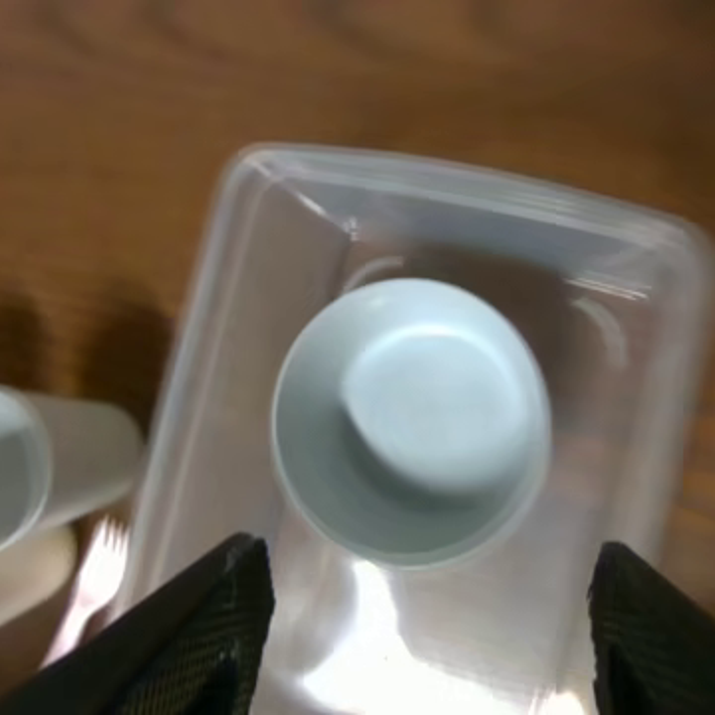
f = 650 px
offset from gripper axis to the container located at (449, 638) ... Right 13 millimeters, down 197 millimeters.
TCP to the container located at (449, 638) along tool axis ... 167 millimeters.
